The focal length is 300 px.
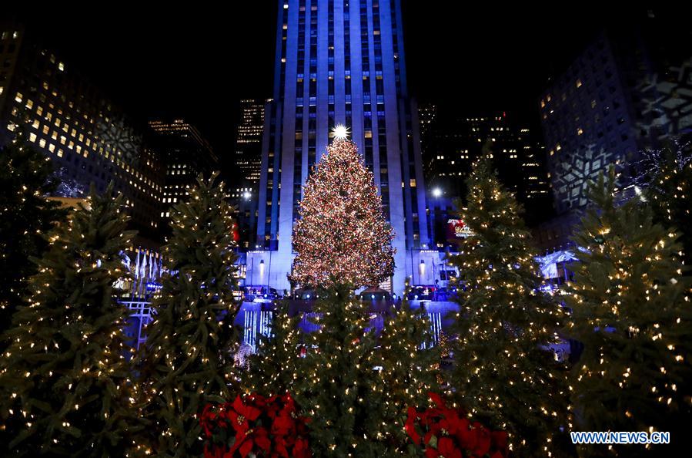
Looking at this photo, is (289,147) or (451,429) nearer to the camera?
(451,429)

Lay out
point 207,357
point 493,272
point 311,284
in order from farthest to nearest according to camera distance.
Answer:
point 311,284, point 493,272, point 207,357

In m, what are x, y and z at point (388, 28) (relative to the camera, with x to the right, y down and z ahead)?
(6.72, -31.83, 48.12)

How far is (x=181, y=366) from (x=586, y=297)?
5838 mm

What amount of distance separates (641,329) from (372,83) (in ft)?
161

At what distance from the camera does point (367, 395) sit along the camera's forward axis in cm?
373

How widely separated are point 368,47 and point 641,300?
174ft

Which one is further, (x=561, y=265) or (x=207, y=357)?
(x=561, y=265)

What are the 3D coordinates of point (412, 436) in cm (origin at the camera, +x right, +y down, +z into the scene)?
(67, 210, 307)

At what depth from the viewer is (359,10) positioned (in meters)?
49.0

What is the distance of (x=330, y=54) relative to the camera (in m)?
47.4

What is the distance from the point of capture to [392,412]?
12.1 feet

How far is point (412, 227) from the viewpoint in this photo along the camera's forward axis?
45.4 metres

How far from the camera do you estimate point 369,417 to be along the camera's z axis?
3.61 m

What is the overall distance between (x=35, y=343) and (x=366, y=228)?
2055cm

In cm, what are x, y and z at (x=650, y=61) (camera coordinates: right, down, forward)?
(4562, -2506, 4538)

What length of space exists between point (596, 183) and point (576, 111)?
220ft

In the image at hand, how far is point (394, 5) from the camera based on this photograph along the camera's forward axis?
51500 mm

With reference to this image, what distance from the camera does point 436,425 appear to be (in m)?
3.01

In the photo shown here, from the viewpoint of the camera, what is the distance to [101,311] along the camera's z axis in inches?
179

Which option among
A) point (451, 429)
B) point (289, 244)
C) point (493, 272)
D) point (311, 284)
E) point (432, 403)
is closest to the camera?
point (451, 429)

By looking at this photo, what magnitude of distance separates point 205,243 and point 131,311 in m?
1.57

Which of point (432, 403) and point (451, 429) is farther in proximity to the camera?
point (432, 403)
